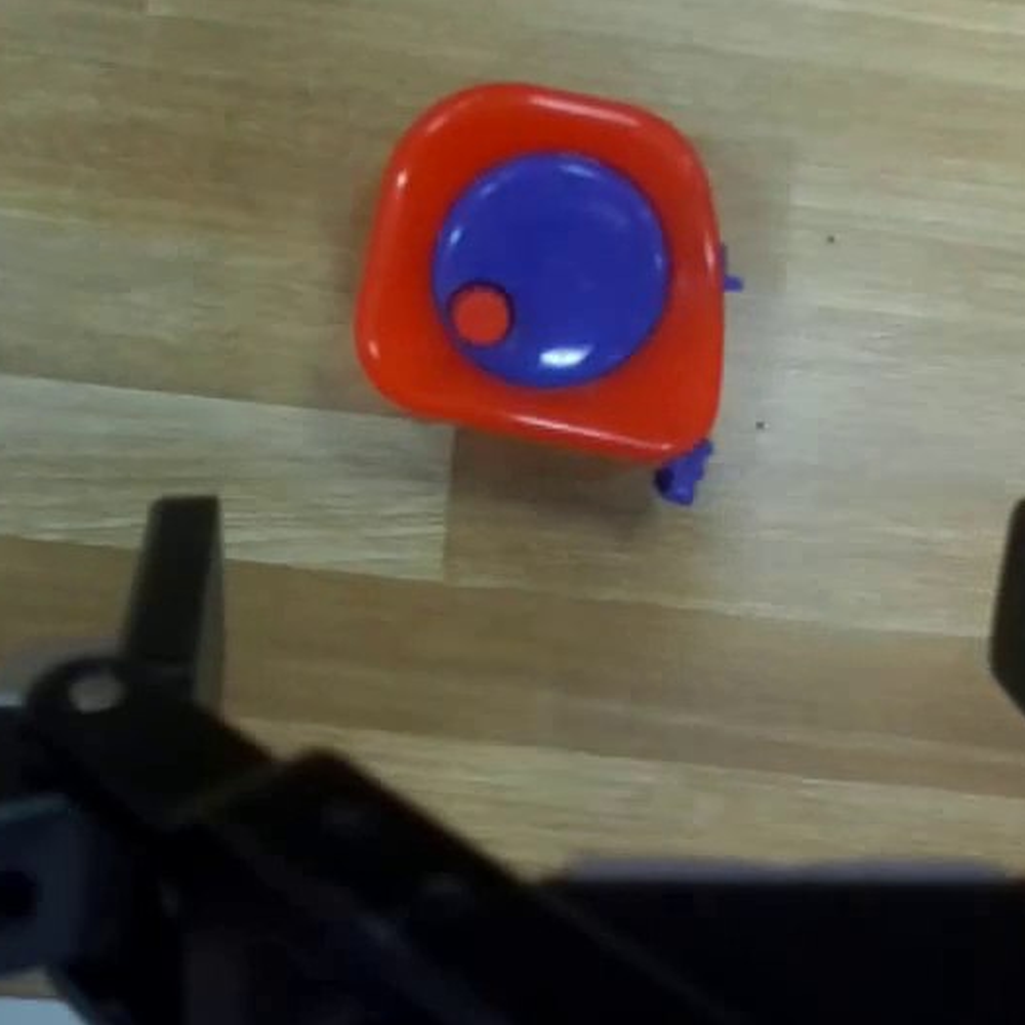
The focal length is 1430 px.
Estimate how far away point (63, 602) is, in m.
0.24
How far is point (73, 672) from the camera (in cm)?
11.6
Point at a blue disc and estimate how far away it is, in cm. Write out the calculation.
Pixel: (553, 241)
Endpoints: (432, 271), (668, 271)
Size in the image = 668 - 432 = 236 px
Real size ≈ 3.4 cm
Depth = focal length × real size / size in the image = 1430 × 3.4 / 236 = 20.6 cm
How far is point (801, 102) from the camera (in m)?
0.24
